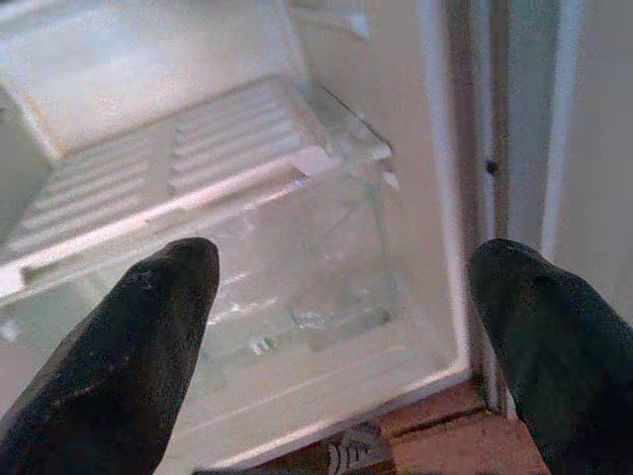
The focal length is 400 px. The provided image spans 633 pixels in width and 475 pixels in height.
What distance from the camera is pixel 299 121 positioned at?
351 millimetres

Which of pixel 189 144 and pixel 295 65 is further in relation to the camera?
pixel 295 65

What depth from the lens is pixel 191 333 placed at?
0.080m

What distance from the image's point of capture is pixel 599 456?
62 mm

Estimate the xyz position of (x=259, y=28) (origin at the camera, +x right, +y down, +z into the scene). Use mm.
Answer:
(-74, -254, 487)

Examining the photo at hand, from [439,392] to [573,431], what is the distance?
41.1cm

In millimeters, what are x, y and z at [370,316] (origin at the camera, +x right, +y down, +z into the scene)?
(57, 91, 463)

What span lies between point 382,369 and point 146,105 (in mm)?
424

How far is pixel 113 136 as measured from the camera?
511 mm

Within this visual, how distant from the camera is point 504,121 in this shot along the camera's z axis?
0.691 feet

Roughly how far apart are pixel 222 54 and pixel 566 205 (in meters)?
0.435

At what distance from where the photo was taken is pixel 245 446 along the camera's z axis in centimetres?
40.7

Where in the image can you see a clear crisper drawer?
(298, 287)

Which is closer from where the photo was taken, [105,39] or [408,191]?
[408,191]

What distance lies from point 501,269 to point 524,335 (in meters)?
0.015

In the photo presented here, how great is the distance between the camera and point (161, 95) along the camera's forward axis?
50.1cm

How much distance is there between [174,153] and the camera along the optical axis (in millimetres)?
378

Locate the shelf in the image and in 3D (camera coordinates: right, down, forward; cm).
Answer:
(199, 168), at (-10.0, -5.6, 33.2)

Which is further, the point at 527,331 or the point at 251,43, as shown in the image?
the point at 251,43
